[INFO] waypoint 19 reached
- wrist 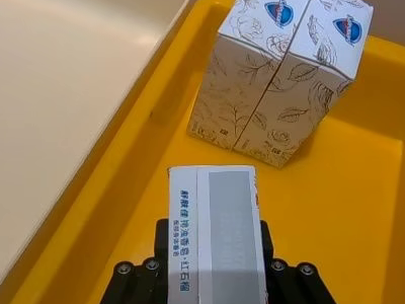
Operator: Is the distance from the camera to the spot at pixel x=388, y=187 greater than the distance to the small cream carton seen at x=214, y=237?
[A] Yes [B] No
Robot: A
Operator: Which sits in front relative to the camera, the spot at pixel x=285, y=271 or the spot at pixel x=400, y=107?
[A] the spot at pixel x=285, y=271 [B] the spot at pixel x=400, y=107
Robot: A
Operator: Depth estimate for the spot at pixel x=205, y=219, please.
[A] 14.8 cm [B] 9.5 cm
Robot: A
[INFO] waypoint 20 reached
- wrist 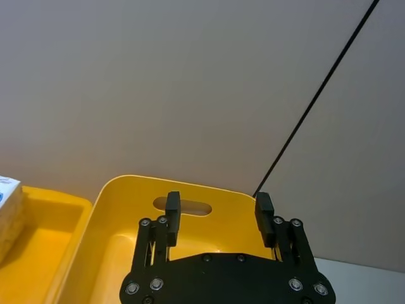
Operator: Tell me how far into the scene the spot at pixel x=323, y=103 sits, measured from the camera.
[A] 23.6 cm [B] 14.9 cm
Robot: A
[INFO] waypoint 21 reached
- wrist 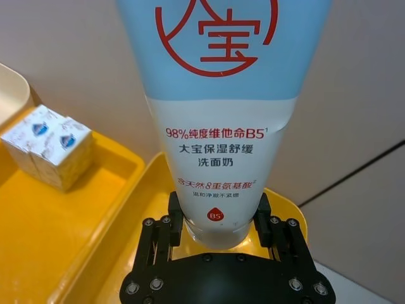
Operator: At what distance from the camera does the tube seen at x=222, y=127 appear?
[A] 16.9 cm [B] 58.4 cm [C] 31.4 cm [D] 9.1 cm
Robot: D
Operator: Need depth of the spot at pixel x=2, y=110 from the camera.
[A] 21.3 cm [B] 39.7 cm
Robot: B
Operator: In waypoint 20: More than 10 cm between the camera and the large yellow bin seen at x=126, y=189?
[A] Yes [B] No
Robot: A
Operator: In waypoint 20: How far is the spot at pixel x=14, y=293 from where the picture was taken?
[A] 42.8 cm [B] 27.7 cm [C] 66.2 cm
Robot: B
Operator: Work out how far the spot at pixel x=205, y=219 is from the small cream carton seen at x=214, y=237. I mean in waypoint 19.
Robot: 0.8 cm.
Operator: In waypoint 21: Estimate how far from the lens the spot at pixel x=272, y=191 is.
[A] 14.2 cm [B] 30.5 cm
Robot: B
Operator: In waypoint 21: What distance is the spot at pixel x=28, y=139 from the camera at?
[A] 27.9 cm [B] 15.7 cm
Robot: A
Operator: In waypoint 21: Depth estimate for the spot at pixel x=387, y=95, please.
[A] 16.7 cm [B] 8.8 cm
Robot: A
